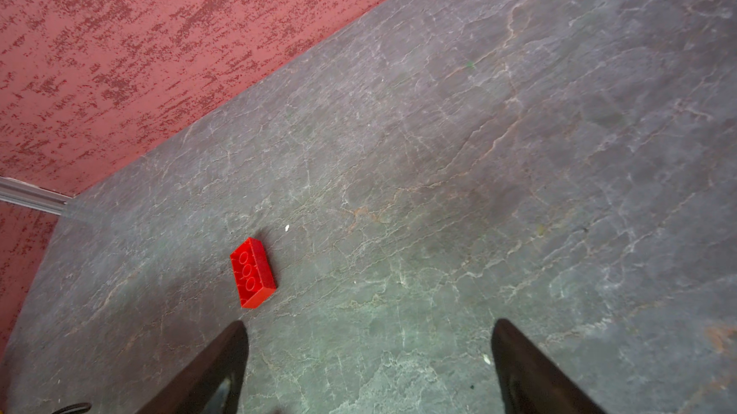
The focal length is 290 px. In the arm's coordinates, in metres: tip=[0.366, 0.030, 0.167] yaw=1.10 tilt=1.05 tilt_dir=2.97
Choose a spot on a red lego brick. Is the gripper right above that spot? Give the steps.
Red lego brick: at (249, 261)
Spot straight below the gripper: (463, 345)
Error right in the image ≈ -0.217 m
Error up in the image ≈ 0.075 m
Image right, in the arm's axes = (cos(yaw), sin(yaw)) = (cos(1.10), sin(1.10)) = (0.454, 0.891)
Image up, in the arm's axes = (-sin(yaw), cos(yaw)) = (-0.891, 0.454)
Move = error right * image right + error up * image up = -0.217 * (0.454, 0.891) + 0.075 * (-0.891, 0.454) = (-0.165, -0.159) m
New position = tip + move = (0.366, 0.030) + (-0.165, -0.159) = (0.201, -0.129) m
Distance to move = sqrt((-0.165)^2 + (-0.159)^2) = 0.229 m
Lined up (within 0.02 m)? 0.229 >= 0.02, so no
